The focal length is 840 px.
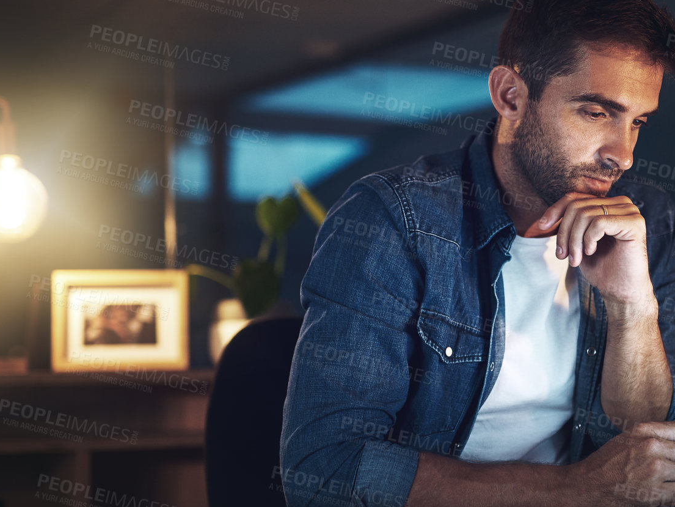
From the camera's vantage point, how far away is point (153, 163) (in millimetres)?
3474

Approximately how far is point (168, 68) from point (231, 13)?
0.35m

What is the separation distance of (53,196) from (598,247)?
8.43ft

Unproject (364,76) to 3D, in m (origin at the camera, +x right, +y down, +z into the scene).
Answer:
(0.12, -0.77, 3.67)

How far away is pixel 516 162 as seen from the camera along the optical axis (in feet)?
5.05

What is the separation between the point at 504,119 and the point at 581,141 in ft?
0.61

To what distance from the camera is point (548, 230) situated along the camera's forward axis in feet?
4.31

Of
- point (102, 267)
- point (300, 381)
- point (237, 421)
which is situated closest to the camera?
point (300, 381)

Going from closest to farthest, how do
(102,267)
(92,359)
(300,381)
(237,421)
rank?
(300,381)
(237,421)
(92,359)
(102,267)

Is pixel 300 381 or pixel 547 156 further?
pixel 547 156

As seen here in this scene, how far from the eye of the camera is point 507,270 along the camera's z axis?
146 centimetres

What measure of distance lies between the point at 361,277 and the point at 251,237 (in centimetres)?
236

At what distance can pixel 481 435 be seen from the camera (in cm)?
135

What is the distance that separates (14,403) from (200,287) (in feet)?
3.60

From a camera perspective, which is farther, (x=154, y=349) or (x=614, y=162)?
(x=154, y=349)

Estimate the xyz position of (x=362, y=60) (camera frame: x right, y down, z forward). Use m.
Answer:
(0.11, -0.84, 3.67)

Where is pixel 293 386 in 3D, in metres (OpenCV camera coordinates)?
(-0.06, 0.18, 1.18)

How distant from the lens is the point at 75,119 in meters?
3.41

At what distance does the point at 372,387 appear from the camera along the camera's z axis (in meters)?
1.17

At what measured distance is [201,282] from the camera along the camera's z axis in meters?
3.52

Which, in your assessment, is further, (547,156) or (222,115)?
(222,115)

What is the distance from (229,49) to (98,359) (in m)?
1.52

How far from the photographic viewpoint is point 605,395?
1.37 metres
